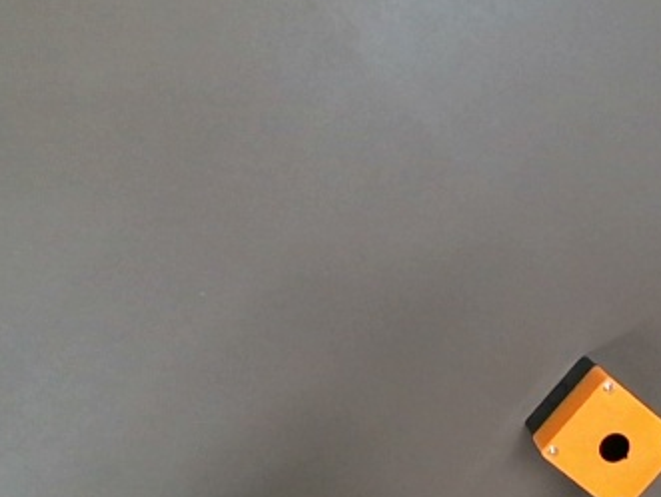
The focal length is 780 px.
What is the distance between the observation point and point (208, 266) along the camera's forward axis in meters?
0.566

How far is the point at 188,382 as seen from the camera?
57.7 cm

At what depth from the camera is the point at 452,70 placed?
0.540 meters

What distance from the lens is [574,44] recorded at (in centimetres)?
53.2

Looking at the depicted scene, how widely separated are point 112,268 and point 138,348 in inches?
2.35

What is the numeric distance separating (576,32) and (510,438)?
297mm

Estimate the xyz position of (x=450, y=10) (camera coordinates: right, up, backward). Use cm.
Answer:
(8.3, 16.1, -53.6)

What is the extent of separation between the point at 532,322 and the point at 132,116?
31.5cm

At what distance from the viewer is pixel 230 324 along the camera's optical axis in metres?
0.570

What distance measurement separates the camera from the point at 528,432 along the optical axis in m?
0.566

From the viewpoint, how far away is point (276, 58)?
0.547 m

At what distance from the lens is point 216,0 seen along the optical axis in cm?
54.5

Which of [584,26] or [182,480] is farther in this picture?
[182,480]

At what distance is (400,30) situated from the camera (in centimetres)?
53.9

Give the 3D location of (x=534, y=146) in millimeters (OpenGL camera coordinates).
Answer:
(144, 72, -542)

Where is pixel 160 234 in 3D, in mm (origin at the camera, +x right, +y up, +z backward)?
(-117, 9, -566)

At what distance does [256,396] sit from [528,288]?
8.46 inches

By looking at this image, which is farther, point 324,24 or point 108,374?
point 108,374

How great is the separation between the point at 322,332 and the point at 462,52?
0.220 meters

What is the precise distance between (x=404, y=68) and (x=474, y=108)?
55mm

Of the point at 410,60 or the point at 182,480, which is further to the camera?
the point at 182,480
